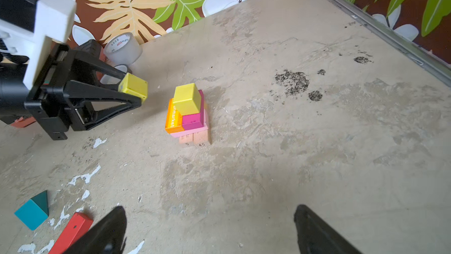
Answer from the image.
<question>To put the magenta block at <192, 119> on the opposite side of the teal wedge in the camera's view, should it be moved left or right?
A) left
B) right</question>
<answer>A)</answer>
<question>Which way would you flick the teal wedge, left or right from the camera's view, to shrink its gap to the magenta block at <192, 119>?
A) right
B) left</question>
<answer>A)</answer>
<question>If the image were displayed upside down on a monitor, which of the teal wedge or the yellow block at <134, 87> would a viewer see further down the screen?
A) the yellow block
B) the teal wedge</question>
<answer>A)</answer>
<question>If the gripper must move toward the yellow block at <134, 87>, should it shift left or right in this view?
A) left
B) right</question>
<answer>A)</answer>
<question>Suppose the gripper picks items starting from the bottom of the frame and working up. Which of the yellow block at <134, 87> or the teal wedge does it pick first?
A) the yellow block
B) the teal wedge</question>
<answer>B)</answer>
